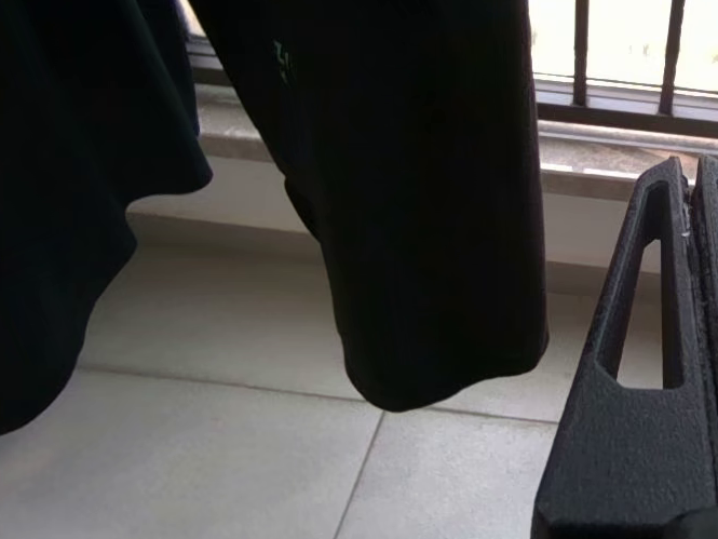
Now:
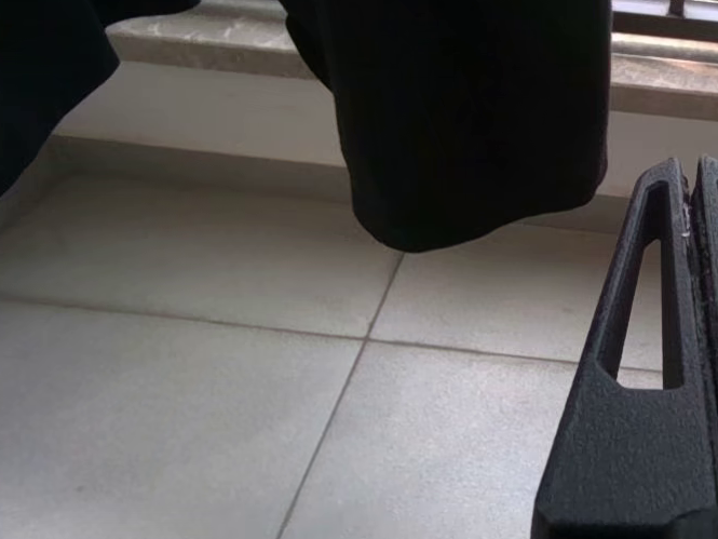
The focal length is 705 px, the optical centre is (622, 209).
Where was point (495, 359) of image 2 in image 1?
[502, 421]
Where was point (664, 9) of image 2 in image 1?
[654, 107]
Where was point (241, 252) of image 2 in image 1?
[272, 319]
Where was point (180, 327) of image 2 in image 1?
[220, 392]
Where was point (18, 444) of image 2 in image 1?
[83, 503]
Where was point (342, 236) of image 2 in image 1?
hidden
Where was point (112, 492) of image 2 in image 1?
out of view
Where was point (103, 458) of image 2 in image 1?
[158, 517]
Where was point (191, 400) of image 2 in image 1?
[233, 461]
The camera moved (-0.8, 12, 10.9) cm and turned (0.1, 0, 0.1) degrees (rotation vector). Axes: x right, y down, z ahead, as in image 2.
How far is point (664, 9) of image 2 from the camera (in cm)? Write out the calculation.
Same point in image 1: (654, 107)
Lens distortion: small
With the camera's turn undone = (654, 107) rotated by (-0.1, 0, -0.1) degrees = (654, 108)
Disparity in y = 108 - 9 = 99 px
Pixels from centre = 108 - 209 = -101 px
Depth = (focal length * move down - pixels from centre * move ahead) / disparity = (705 * 12 - (-101) * 10.9) / 99 = (8460 - (-1100.9)) / 99 = 9560.9 / 99 = 96.6 cm
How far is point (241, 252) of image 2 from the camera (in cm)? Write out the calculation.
Same point in image 1: (272, 319)
Lens distortion: small
With the camera's turn undone = (272, 319) rotated by (-0.1, 0, -0.1) degrees = (272, 321)
Disparity in y = 321 - 252 = 69 px
Pixels from centre = 321 - 209 = 112 px
Depth = (focal length * move down - pixels from centre * move ahead) / disparity = (705 * 12 - 112 * 10.9) / 69 = (8460 - 1220.8) / 69 = 7239.2 / 69 = 104.9 cm
